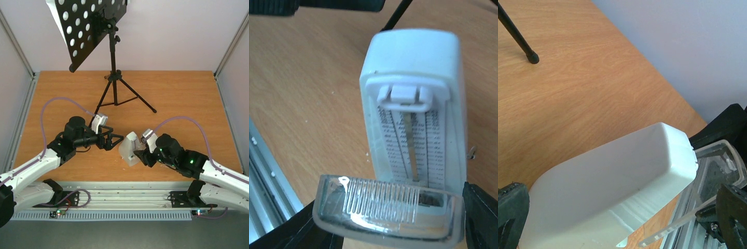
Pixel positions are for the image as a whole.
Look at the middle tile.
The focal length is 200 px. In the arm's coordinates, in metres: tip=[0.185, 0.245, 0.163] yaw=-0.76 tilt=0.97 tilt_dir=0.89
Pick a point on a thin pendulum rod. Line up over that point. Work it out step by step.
Thin pendulum rod: pixel (410, 145)
Spot straight below the gripper: (404, 195)
Offset right in the picture ≈ 0.003 m
Offset up in the picture ≈ 0.023 m
Picture right, in the arm's axes = (cos(yaw), sin(yaw)) = (cos(-0.76), sin(-0.76)) = (0.725, -0.689)
Picture up, in the arm's axes = (-sin(yaw), cos(yaw)) = (0.689, 0.725)
Move = offset right × picture right + offset up × picture up = 0.003 × (0.725, -0.689) + 0.023 × (0.689, 0.725) = (0.018, 0.015) m
Goal = tip + move = (0.185, 0.245) + (0.018, 0.015) = (0.203, 0.260) m
Length of the move = √(0.018² + 0.015²) = 0.023 m
Lined up before the move (within 0.02 m)? 0.023 ≥ 0.02, so no
